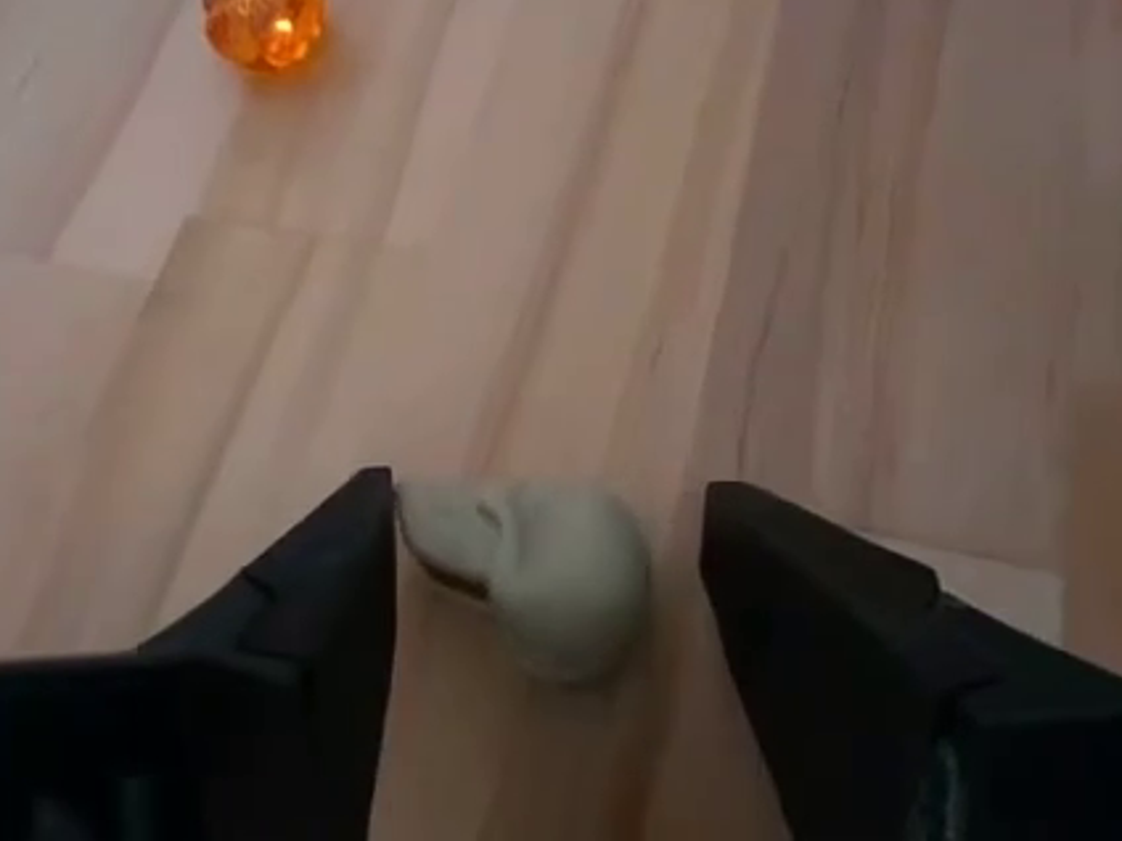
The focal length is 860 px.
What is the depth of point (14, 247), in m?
0.15
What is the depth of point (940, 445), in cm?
11.0
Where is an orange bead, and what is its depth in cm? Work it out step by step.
Position in the image: (268, 6)
Opposite edges: (205, 5), (326, 5)
Size in pixels = 326 - 205 = 121 px
Actual size: about 2.2 cm
Depth = focal length * actual size / size in pixels = 860 * 2.2 / 121 = 15.6 cm
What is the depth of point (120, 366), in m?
0.14
